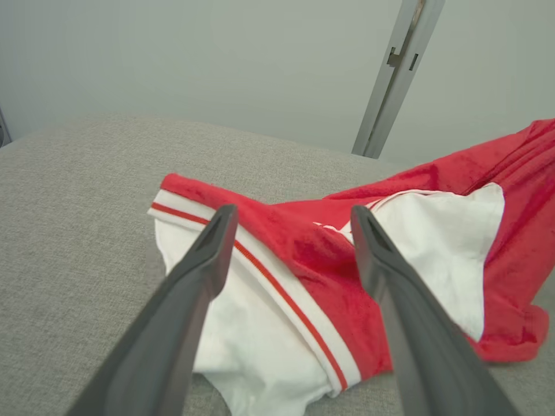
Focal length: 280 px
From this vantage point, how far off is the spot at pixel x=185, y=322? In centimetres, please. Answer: 6.8 cm
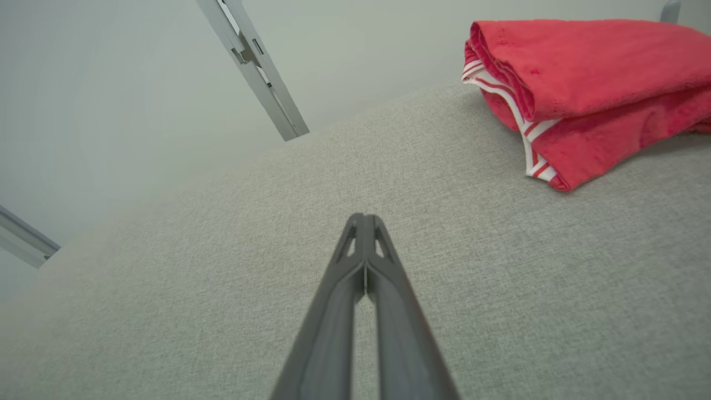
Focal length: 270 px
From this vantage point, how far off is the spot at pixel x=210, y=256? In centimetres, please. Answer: 27.0 cm
